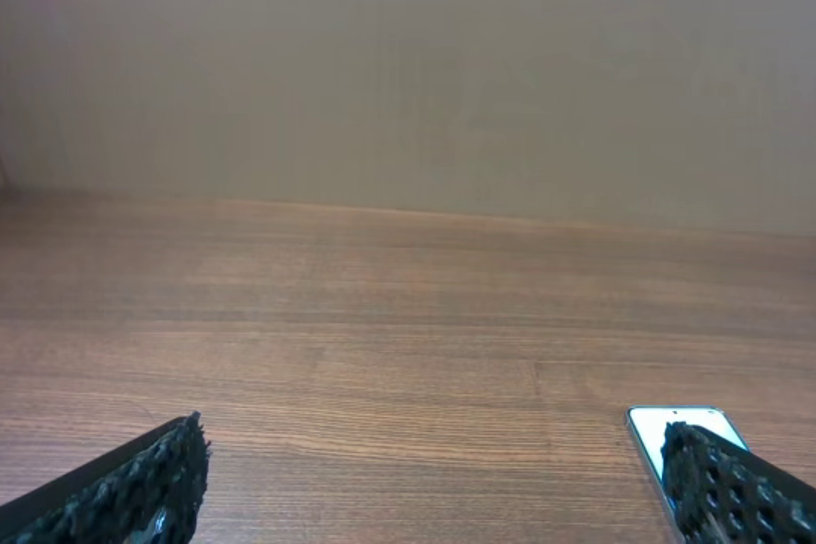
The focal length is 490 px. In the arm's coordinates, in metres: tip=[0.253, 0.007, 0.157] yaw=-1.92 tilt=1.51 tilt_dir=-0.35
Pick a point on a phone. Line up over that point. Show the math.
Phone: pixel (647, 417)
Going straight down, the gripper lands: below the image
Offset right in the image ≈ 0.149 m
Offset up in the image ≈ 0.173 m
Image right, in the arm's axes = (cos(yaw), sin(yaw)) = (cos(-1.92), sin(-1.92)) = (-0.342, -0.940)
Image up, in the arm's axes = (-sin(yaw), cos(yaw)) = (0.940, -0.342)
Move = offset right × image right + offset up × image up = 0.149 × (-0.342, -0.940) + 0.173 × (0.940, -0.342) = (0.112, -0.199) m
New position = tip + move = (0.253, 0.007) + (0.112, -0.199) = (0.365, -0.192) m
Length of the move = √(0.112² + (-0.199)²) = 0.228 m
Lined up before moving (within 0.02 m)? 0.228 ≥ 0.02, so no
